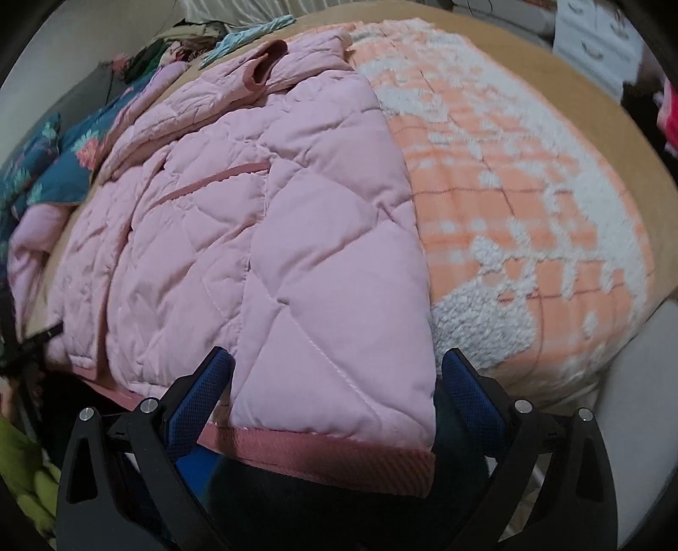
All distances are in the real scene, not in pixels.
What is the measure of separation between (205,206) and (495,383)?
19.8cm

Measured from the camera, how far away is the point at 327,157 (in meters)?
0.152

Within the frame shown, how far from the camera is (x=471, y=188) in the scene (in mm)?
151

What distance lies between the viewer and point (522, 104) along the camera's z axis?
0.180m

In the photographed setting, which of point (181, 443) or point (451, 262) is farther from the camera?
point (451, 262)

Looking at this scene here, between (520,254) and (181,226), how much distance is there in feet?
0.745

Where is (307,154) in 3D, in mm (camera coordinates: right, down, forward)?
(-20, -83, 160)

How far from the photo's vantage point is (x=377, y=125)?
163mm

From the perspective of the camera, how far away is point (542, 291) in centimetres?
11.4

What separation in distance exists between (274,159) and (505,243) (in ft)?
0.540

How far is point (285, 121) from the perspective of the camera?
0.189 metres

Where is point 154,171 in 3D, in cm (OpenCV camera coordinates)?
(-23.1, -13.5, 25.0)

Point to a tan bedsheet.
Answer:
(593,97)

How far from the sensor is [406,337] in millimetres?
87

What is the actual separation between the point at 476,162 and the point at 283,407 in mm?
196

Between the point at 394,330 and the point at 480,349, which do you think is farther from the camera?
the point at 480,349

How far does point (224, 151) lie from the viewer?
0.658 ft

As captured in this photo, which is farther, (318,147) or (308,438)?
(318,147)
